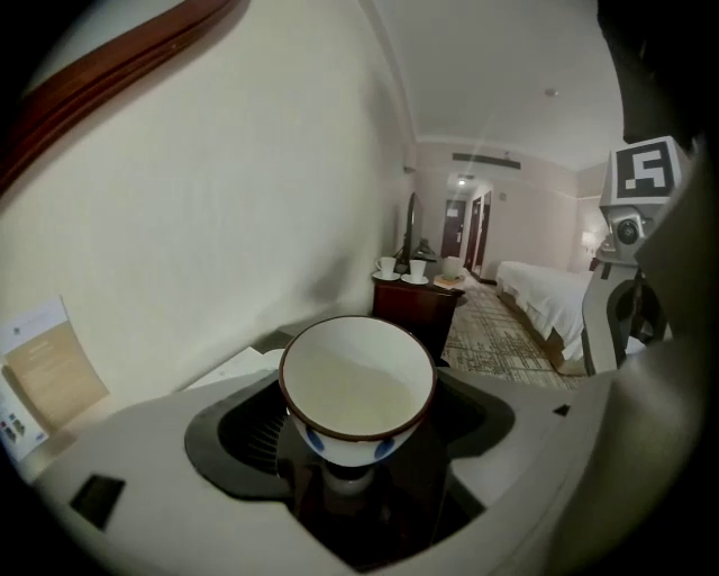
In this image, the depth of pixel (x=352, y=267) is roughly 66 centimeters.
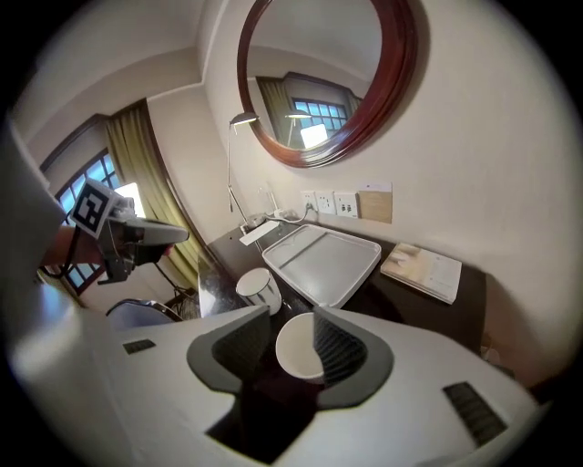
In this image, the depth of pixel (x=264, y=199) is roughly 86 centimeters.
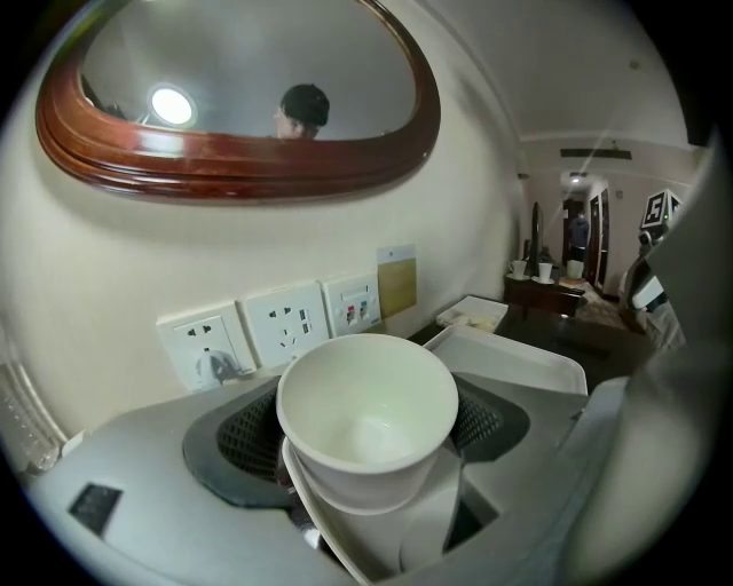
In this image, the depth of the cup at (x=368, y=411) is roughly 11 centimeters.
